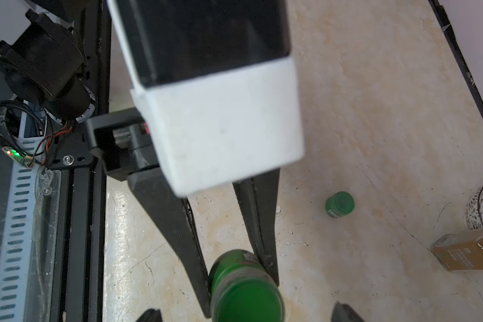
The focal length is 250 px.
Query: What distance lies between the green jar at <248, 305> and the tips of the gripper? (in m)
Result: Distance is 0.021 meters.
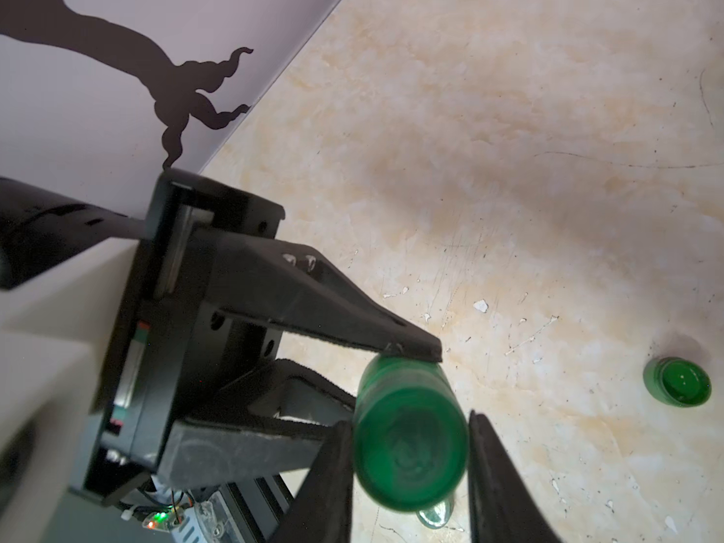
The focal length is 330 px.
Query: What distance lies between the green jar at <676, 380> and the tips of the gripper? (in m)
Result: Distance is 0.252 meters.
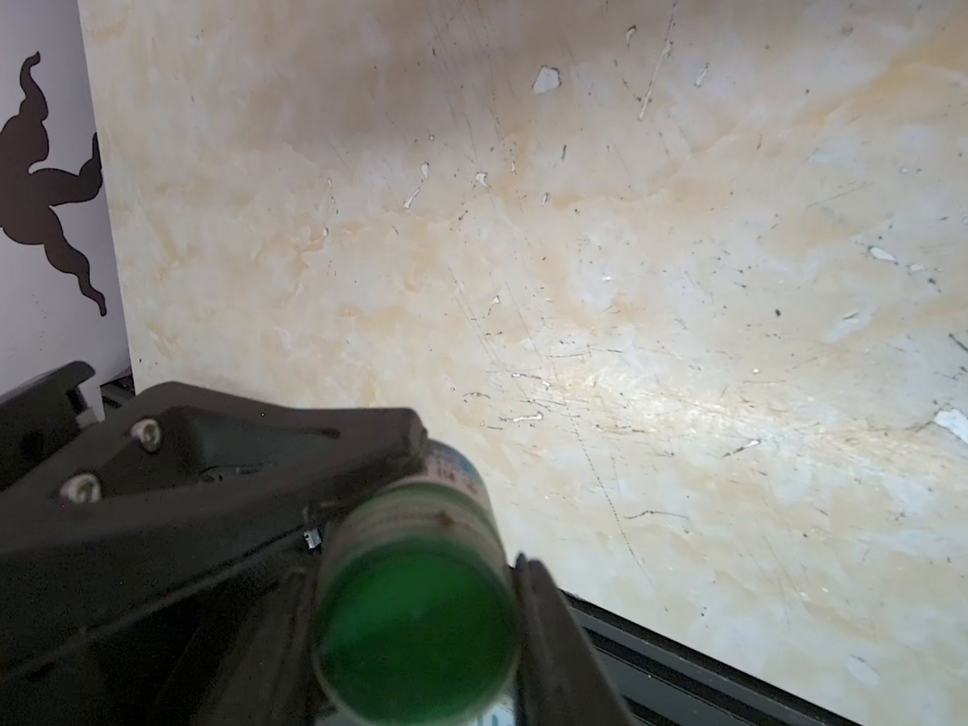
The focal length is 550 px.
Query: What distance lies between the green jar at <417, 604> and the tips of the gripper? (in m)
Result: Distance is 0.014 meters.
